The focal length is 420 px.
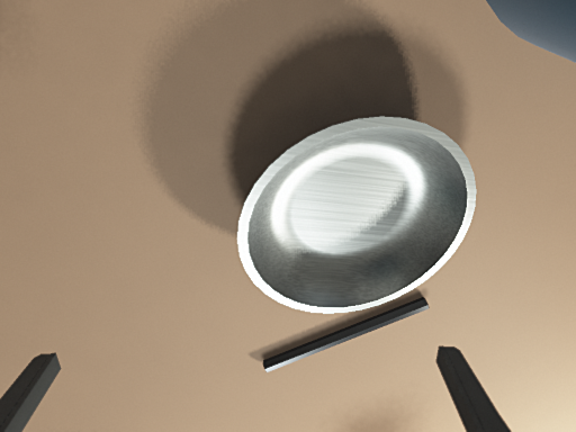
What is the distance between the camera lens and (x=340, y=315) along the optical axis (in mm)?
191

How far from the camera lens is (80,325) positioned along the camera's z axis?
167 mm

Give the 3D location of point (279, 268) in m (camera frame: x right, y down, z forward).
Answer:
(-0.003, 0.019, 0.154)

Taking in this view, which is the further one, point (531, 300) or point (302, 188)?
point (531, 300)

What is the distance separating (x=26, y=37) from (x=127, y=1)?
2.7 centimetres

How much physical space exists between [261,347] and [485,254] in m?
0.107

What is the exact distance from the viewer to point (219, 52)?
115mm

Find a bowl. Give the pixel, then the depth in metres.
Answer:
(357, 215), 0.153 metres

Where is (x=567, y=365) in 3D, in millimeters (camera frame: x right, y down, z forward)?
(168, 90, 255)

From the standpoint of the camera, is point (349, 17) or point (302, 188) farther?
point (302, 188)

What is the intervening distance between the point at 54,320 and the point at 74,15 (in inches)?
4.47

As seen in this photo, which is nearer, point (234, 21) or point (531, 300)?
point (234, 21)

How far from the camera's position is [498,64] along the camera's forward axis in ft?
0.431

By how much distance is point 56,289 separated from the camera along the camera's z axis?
0.155 metres

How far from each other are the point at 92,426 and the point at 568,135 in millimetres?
245

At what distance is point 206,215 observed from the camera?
5.76 inches

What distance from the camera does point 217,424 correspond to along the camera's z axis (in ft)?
0.749

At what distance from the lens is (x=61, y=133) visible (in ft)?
0.398
